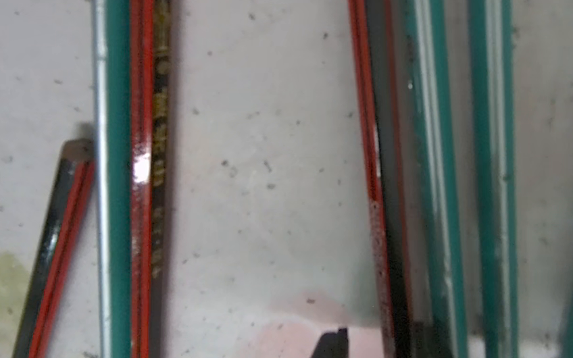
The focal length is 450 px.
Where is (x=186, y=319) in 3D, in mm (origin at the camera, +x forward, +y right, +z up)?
(125, -23, -31)

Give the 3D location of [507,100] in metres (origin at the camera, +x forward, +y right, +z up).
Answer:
(0.075, 0.040, 0.013)

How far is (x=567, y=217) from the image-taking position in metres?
0.083

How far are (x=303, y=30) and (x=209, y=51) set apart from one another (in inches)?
0.78

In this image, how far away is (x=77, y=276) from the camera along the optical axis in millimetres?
128

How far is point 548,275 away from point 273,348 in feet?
0.219

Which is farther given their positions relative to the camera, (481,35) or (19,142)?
(19,142)

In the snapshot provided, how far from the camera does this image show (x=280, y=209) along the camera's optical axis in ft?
0.336

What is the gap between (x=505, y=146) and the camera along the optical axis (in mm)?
79

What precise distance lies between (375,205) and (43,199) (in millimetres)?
77

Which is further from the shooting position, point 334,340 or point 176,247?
point 176,247

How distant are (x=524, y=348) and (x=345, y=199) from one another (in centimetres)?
5.1

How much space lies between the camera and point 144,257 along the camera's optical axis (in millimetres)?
110

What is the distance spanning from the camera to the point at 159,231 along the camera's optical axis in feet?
0.356

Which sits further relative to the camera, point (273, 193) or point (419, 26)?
point (273, 193)

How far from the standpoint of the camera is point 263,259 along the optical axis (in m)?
0.110

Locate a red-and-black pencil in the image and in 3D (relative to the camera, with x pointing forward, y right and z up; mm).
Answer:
[361, 17], at (77, 13, 27)

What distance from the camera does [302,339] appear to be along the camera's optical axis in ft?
0.386
